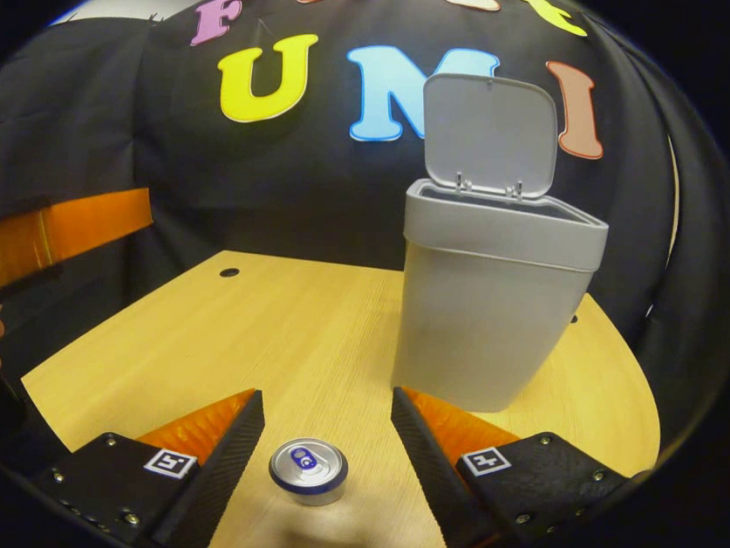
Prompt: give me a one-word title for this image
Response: Tabletop

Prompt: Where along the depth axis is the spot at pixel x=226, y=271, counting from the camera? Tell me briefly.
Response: That's 629 millimeters.

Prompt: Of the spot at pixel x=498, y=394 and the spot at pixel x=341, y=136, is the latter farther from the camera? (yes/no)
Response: Yes

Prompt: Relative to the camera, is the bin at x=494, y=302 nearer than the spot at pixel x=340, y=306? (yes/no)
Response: Yes

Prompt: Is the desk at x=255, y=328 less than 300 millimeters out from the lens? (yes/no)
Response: No

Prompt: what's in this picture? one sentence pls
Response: A gripper with black and orange fingers is over a drink can on a light wood table, with an open grey bin behind it and colourful letters on a black cloth backdrop.

